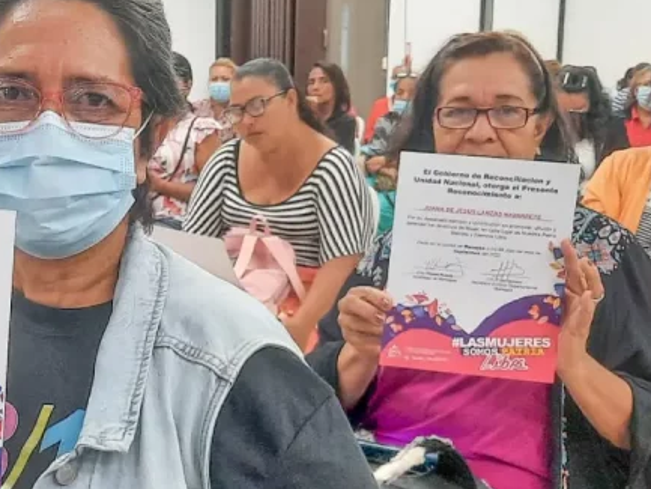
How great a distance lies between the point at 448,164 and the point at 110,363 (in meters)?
0.67

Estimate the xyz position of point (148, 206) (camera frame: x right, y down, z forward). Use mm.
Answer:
(-229, -48, 1280)

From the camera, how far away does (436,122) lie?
1.83 metres

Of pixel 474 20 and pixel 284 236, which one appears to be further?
pixel 474 20

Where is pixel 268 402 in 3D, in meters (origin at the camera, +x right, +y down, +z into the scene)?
(-0.06, 0.17, 1.05)

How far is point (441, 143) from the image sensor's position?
1811 mm

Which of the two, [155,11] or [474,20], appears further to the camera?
[474,20]

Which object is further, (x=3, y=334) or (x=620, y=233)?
(x=620, y=233)

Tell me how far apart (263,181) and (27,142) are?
1861mm

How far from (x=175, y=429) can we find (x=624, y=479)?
962 millimetres

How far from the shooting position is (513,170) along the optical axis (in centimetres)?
149

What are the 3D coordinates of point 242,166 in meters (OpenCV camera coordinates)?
(-0.25, -0.24, 3.02)

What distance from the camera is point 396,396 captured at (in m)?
1.82

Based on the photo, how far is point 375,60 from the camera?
10.7m

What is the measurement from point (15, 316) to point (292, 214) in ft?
5.89

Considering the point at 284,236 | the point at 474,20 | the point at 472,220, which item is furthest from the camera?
the point at 474,20

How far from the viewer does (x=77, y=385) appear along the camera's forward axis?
1079 mm

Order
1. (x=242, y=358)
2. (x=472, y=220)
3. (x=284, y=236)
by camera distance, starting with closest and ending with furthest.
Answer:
(x=242, y=358) → (x=472, y=220) → (x=284, y=236)

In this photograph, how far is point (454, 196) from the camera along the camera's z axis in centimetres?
153

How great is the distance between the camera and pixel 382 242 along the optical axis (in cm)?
188

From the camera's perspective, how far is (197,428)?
1041mm

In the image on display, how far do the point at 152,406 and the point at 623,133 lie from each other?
17.0 feet

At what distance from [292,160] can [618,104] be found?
4986 mm
